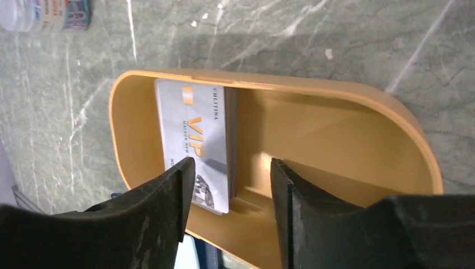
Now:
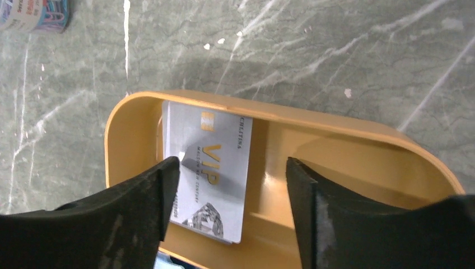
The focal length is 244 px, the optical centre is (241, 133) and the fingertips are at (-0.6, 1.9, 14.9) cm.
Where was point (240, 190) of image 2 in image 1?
[222, 161]
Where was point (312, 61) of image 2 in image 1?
[290, 24]
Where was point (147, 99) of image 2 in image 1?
[136, 78]
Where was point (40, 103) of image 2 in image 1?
[80, 94]
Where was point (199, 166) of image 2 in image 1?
[187, 140]
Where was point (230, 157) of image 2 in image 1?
[210, 128]
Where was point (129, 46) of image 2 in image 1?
[134, 34]
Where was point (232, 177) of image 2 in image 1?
[213, 148]
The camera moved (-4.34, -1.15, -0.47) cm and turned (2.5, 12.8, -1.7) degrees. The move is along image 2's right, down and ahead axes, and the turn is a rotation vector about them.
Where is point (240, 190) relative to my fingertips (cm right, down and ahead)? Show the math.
Match in image 1: (222, 161)
Lens distortion: small
Corrected for the turn = (222, 161) rotated by (-2.5, -12.8, 1.7) degrees = (164, 172)
Shift in x = 164 - 240 = -76 px
Pixels from centre = 164 - 241 = -77 px
Depth = (focal length * move right - pixels from centre * move ahead) / shift = (244 * (-4.34) - (-77) * (-0.47)) / (-76) = (-1058.96 - 36.19) / (-76) = -1095.15 / (-76) = 14.4 cm
Right of the camera = (x - centre x) * depth / focal length = (240 - 241) * 14.4 / 244 = -0.1 cm
Down from the camera = (y - centre y) * depth / focal length = (190 - 133) * 14.4 / 244 = 3.4 cm
Offset = (right, down, depth) - fingertips = (-0.1, 3.4, 14.4) - (-0.6, 1.9, 14.9) = (0.5, 1.5, -0.5) cm
Between the fingers? yes
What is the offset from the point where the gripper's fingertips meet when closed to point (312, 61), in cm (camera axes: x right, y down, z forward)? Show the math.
Match in image 1: (290, 24)
Lens distortion: small
Corrected for the turn = (290, 24) rotated by (-2.5, -12.8, 1.7) degrees = (237, 39)
Shift in x = 237 - 312 = -75 px
Pixels from centre = 237 - 241 = -4 px
Depth = (focal length * move right - pixels from centre * move ahead) / shift = (244 * (-4.34) - (-4) * (-0.47)) / (-75) = (-1058.96 - 1.88) / (-75) = -1060.84 / (-75) = 14.1 cm
Right of the camera = (x - centre x) * depth / focal length = (312 - 241) * 14.1 / 244 = 4.1 cm
Down from the camera = (y - centre y) * depth / focal length = (61 - 133) * 14.1 / 244 = -4.2 cm
Offset = (right, down, depth) - fingertips = (4.1, -4.2, 14.1) - (-0.6, 1.9, 14.9) = (4.7, -6.1, -0.8) cm
Between the fingers? no
